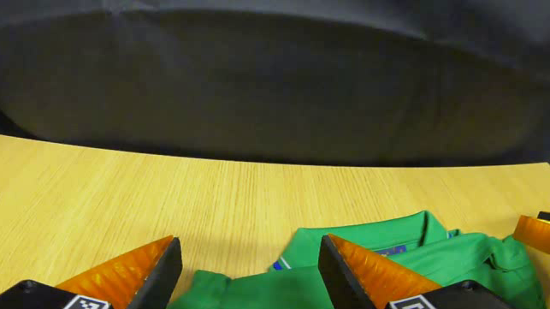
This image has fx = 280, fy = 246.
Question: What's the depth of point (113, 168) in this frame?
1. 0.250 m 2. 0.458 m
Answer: 1

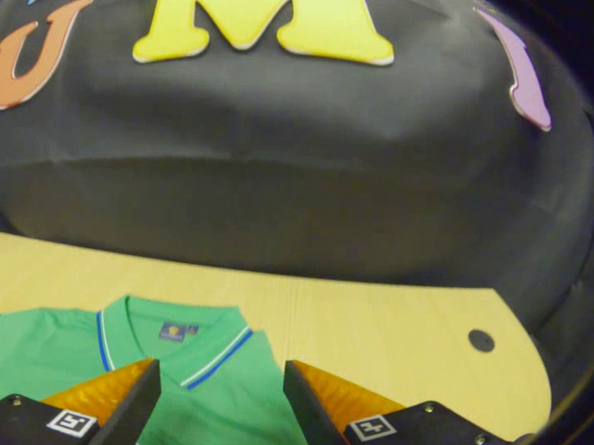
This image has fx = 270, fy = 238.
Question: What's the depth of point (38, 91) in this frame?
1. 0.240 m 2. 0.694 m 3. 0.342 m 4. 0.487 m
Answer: 1

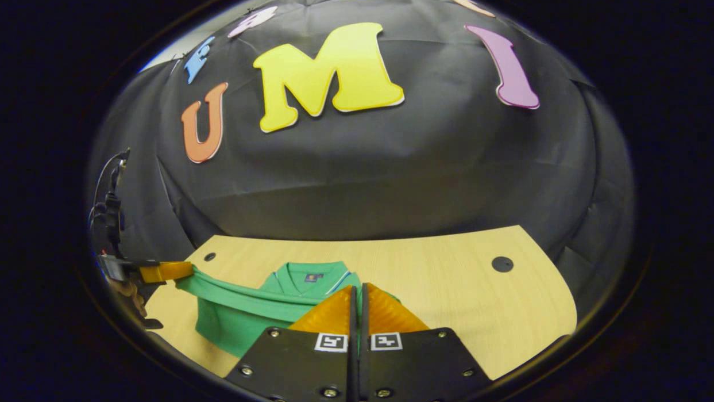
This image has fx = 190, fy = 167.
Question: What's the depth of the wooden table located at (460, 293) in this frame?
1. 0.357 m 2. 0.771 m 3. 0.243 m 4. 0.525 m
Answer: 3

